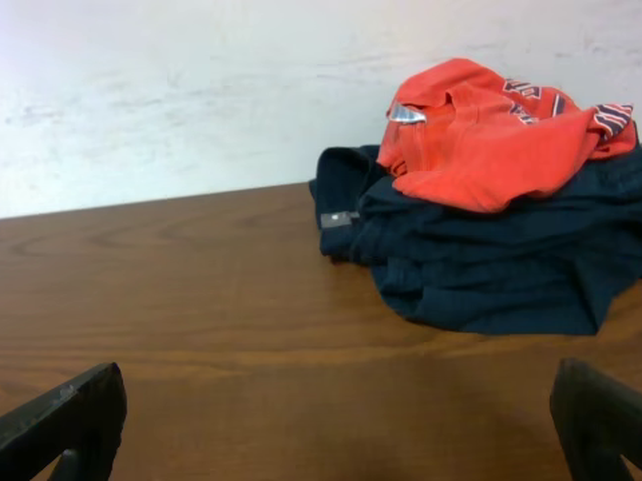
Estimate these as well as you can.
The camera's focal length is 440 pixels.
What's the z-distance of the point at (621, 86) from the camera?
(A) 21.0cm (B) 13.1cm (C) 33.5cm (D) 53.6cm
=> (D)
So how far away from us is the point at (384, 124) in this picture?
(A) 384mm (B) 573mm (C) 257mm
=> (B)
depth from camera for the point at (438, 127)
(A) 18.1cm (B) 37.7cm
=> (B)
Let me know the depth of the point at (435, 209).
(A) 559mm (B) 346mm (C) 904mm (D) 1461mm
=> (B)
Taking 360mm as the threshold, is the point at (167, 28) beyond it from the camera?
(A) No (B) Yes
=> (B)
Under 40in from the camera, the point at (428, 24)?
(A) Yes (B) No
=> (A)
